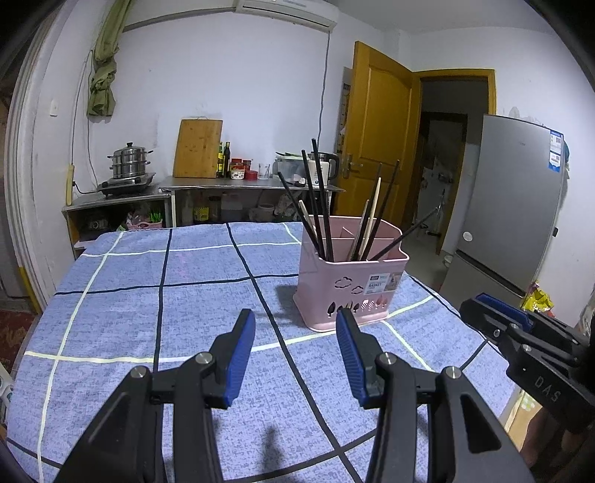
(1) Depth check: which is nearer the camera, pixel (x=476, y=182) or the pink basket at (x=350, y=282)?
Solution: pink basket at (x=350, y=282)
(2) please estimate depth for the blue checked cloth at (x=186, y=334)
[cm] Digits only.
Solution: 26.6
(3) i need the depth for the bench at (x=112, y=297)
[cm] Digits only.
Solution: 28.8
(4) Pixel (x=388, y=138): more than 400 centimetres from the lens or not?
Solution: nope
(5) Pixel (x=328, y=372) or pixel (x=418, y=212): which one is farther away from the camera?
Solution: pixel (x=418, y=212)
